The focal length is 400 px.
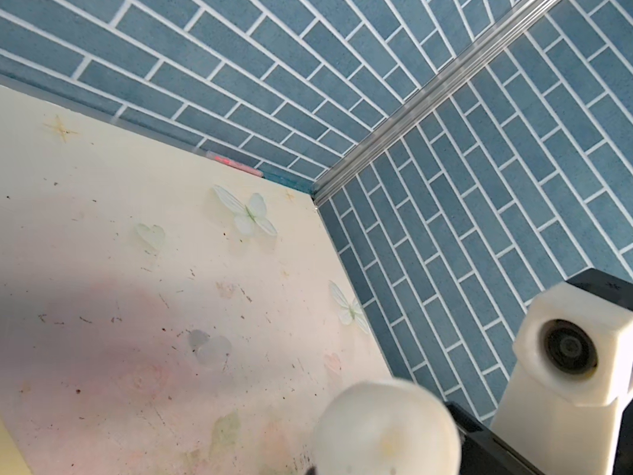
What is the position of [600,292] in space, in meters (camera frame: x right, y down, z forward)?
(0.100, 0.018, 0.125)

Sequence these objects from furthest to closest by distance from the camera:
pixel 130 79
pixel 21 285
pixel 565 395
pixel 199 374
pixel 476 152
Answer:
pixel 476 152 → pixel 130 79 → pixel 199 374 → pixel 21 285 → pixel 565 395

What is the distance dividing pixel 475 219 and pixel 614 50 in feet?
1.113

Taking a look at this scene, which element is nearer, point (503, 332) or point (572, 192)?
point (572, 192)

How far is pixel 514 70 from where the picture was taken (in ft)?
2.247

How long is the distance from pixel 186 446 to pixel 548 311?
1.151 ft

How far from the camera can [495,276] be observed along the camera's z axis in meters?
0.668

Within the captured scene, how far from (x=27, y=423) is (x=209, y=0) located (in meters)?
0.424

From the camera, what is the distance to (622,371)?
115 millimetres

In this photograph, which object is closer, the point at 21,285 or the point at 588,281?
the point at 588,281

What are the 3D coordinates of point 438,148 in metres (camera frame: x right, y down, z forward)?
(0.242, -0.161, 0.757)

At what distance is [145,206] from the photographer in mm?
506

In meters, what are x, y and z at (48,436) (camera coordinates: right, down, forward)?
(-0.189, 0.134, 0.316)

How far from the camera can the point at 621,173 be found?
567 mm

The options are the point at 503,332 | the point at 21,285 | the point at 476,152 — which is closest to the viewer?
the point at 21,285

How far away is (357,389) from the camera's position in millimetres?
68

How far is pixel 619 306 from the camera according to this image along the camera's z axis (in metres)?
0.117

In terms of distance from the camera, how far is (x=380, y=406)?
66 mm

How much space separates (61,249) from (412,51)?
566 millimetres

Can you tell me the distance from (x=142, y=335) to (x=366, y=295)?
1.624ft

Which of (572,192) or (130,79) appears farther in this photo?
(572,192)

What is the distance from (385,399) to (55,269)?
1.310ft

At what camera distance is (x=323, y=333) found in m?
0.619
